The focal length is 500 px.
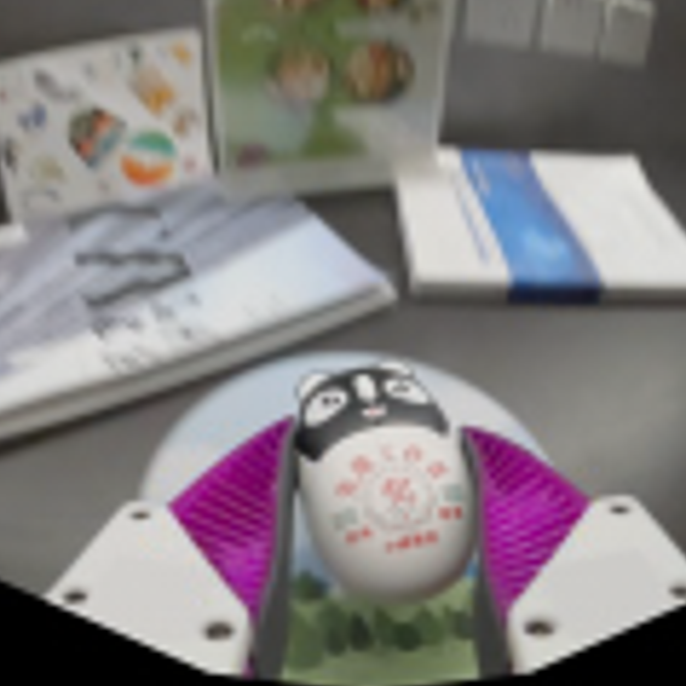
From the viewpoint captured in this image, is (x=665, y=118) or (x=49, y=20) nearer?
(x=49, y=20)

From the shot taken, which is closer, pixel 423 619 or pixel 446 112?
pixel 423 619

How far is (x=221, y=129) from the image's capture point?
0.406 meters

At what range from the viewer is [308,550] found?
23.1 centimetres

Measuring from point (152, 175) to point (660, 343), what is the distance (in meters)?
0.473

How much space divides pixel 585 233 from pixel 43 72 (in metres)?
0.521

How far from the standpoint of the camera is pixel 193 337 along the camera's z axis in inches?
12.06

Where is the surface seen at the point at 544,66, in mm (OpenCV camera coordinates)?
(242, -320, 500)

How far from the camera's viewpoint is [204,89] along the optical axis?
0.427 metres

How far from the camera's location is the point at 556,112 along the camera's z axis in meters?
0.548

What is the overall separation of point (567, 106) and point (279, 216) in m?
0.410

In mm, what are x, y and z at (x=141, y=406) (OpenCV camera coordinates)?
(-121, 43, 287)

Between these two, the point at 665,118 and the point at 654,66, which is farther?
the point at 665,118

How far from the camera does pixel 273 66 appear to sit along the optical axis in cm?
37.6

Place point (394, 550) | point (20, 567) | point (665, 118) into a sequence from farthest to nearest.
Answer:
point (665, 118)
point (20, 567)
point (394, 550)

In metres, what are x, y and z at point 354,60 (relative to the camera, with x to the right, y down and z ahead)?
(0.008, -0.241, 0.386)

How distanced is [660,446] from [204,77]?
0.493 meters

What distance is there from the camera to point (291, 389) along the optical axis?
0.304 metres

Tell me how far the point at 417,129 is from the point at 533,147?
0.715 ft

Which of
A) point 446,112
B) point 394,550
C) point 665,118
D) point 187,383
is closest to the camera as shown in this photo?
point 394,550

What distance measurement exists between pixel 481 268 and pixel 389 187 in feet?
0.545

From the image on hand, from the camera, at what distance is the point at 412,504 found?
0.417 ft

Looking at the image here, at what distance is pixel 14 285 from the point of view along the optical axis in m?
0.331
